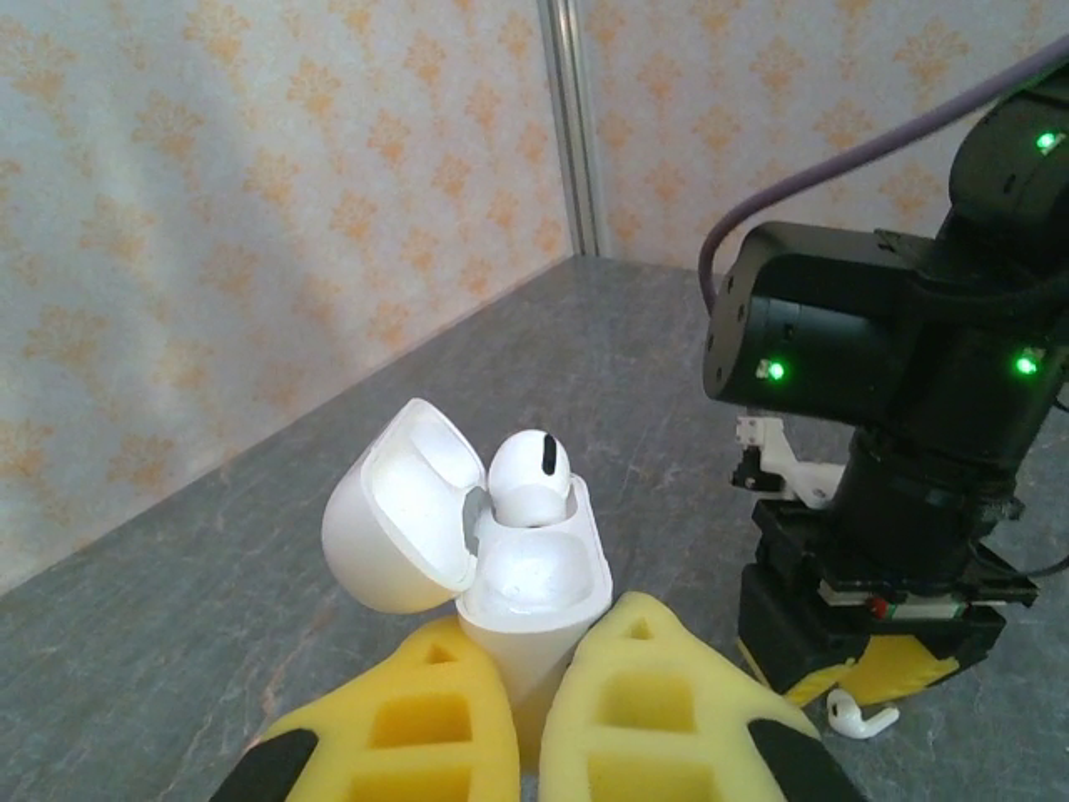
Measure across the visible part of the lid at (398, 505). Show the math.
Physical size ≈ 2.2 cm
Edge pixels: (353, 466), (474, 571)
Size in the image = √((474 - 353)² + (571 - 466)²) = 160 px
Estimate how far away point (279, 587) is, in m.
0.469
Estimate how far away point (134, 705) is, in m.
0.402
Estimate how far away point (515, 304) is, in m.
0.816
